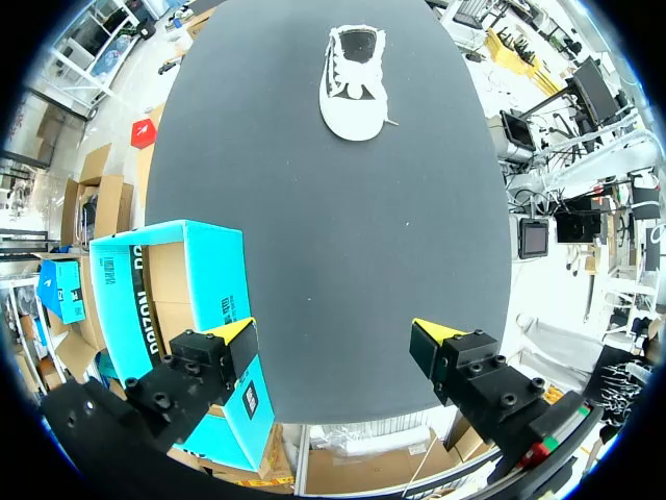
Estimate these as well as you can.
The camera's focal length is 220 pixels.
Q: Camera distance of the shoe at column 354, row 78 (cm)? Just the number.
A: 24.0
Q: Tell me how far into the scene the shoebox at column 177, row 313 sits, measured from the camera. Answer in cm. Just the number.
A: 29.9
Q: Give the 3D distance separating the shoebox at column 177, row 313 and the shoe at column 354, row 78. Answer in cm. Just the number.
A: 46.5
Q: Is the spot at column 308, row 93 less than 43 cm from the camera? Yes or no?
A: yes
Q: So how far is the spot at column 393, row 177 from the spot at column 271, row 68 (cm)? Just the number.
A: 31.8
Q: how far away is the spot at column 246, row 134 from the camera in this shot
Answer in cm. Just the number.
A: 30.9
